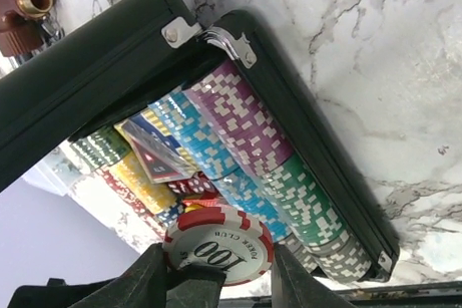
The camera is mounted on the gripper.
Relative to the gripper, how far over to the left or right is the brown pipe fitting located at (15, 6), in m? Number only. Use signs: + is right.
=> -0.162
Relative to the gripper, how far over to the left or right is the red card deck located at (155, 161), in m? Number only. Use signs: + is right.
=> -0.063
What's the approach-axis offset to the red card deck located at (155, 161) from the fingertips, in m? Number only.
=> 0.160
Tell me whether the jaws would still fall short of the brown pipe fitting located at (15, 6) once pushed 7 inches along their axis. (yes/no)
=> yes
